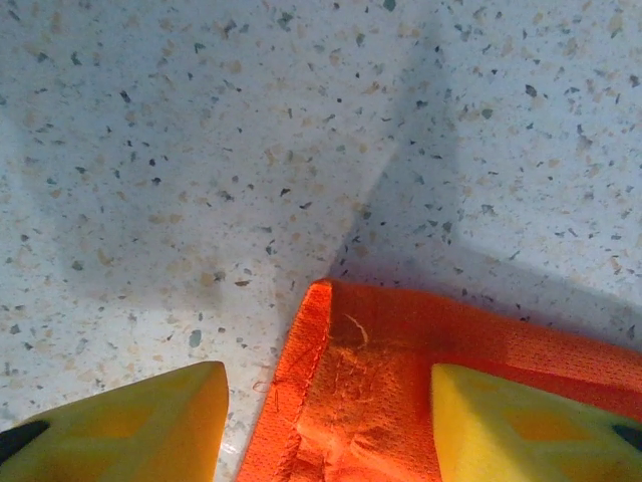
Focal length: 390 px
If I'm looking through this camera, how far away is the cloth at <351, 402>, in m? Roughly 0.099 metres.
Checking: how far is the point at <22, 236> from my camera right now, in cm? Roughly 10.7 centimetres.
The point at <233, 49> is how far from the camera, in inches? Roughly 4.0 inches.
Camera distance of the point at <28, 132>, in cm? Roughly 10.3 centimetres.
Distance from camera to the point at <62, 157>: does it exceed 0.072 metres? Yes.
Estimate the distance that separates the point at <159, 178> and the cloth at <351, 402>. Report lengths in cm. Roughly 7.8 centimetres.
